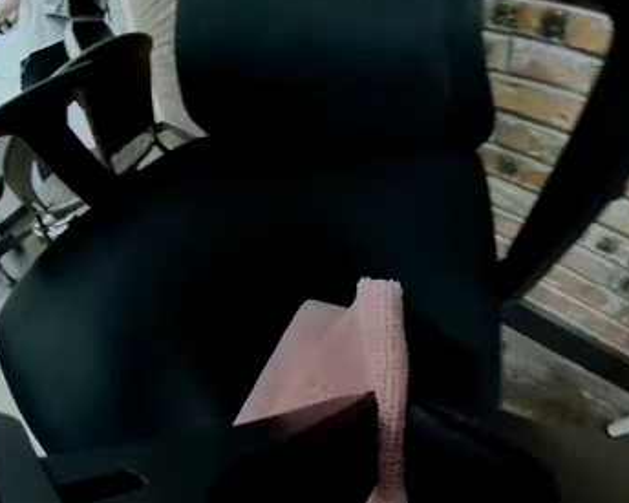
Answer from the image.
the surface at (551, 306) depth estimate:
0.420 m
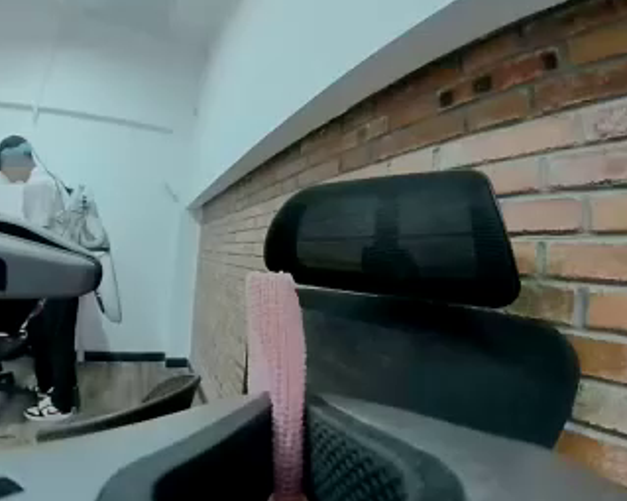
the surface at (146, 281) depth estimate:
2.393 m
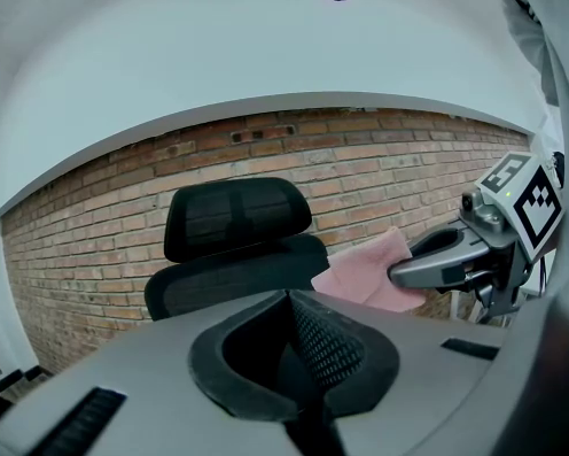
the surface at (231, 277) depth estimate:
0.456 m
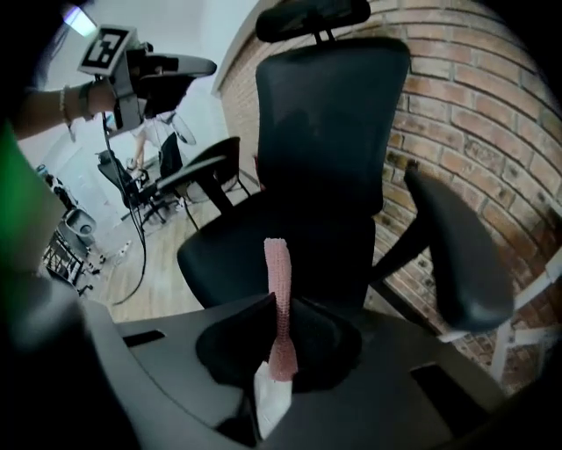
the surface at (223, 110) depth estimate:
1.696 m
